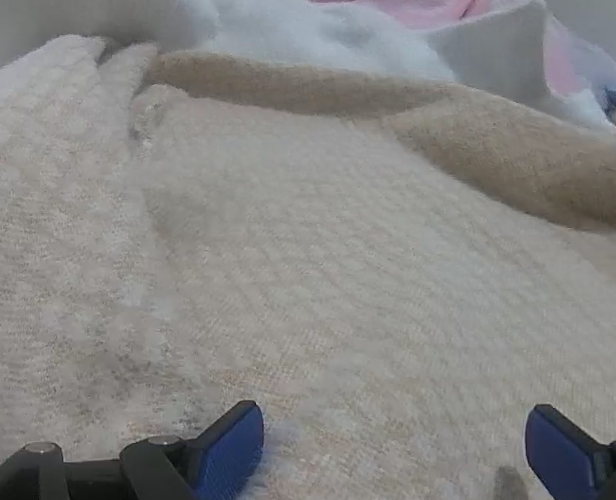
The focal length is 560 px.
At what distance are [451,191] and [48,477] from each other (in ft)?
1.004

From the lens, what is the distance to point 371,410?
0.568ft

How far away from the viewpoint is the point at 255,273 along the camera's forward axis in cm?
22.1

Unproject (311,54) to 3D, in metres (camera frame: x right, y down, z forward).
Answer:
(-0.001, -0.156, 0.435)

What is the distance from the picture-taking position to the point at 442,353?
0.211m

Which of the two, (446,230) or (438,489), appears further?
(446,230)

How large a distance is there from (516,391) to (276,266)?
4.26 inches

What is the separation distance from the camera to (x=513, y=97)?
43.4 centimetres

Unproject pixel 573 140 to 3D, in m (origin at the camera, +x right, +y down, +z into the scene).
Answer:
(0.177, -0.078, 0.349)

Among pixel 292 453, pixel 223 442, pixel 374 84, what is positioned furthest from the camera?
pixel 374 84

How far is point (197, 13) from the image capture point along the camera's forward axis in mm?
383

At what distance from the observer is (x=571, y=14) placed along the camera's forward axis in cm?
155.2

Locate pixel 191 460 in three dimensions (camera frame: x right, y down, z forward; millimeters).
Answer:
(-24, 41, 105)

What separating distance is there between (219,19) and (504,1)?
332mm

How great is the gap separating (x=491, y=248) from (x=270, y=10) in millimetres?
271

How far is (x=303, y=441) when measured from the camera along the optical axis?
0.506ft

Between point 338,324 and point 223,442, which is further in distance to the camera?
point 338,324

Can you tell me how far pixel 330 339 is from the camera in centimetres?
19.8

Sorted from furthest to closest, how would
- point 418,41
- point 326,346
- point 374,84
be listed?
point 418,41
point 374,84
point 326,346

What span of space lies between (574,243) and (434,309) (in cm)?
15.8

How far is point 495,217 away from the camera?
0.339 m

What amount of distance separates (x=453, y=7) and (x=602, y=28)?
124.3 cm

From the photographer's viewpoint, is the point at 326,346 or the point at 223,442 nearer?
the point at 223,442
